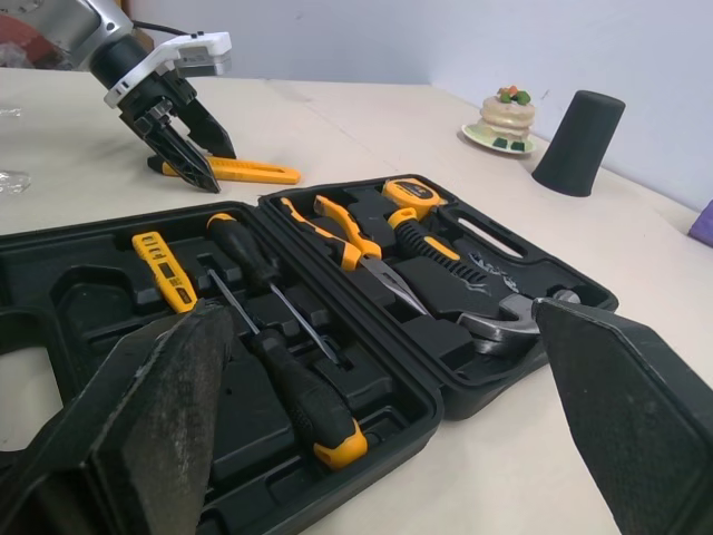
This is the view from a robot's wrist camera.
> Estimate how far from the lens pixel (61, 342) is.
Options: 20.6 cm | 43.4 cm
20.6 cm
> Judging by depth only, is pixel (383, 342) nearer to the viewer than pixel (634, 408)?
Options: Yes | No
No
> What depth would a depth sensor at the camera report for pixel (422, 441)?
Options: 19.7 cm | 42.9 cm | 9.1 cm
19.7 cm
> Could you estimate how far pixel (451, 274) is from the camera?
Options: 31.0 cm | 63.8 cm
31.0 cm
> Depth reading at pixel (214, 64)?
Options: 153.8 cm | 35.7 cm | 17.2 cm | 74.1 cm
35.7 cm
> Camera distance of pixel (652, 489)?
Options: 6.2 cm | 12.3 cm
6.2 cm
